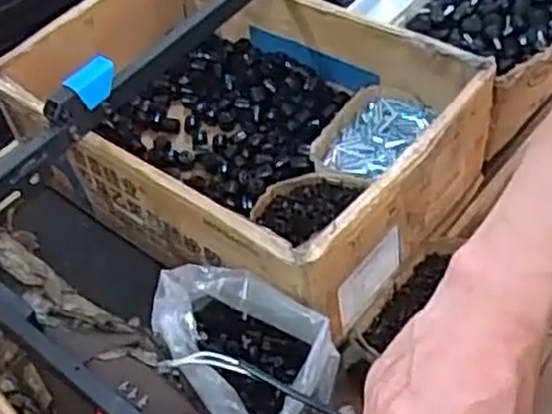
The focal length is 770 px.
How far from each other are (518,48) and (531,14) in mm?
51

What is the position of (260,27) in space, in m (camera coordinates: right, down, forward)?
(-0.023, -0.256, 1.091)

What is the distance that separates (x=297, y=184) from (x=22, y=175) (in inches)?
11.99

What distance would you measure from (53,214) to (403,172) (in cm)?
49.0

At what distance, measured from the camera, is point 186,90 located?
44.21 inches

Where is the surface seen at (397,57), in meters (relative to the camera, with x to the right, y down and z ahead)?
(0.145, -0.179, 0.921)

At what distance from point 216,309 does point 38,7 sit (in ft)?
4.24

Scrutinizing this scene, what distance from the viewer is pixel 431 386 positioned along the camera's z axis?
1.403ft

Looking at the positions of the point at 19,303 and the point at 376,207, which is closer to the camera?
the point at 19,303

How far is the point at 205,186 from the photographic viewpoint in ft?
3.22

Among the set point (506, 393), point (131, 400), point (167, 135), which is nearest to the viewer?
point (506, 393)

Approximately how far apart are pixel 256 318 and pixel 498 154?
1.415 ft

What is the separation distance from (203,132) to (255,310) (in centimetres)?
38.7

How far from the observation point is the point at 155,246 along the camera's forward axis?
0.90 m

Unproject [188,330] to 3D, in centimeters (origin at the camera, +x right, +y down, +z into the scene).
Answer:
(-7.7, 10.9, 68.0)

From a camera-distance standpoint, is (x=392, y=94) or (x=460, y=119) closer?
(x=460, y=119)

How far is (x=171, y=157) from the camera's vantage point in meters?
1.03

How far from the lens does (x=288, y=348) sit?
750 millimetres

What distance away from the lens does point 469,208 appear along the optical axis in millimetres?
957

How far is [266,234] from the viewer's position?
708 mm

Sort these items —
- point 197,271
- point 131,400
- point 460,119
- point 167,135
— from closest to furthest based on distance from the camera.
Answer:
1. point 131,400
2. point 197,271
3. point 460,119
4. point 167,135

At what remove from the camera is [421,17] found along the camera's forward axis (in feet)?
3.60
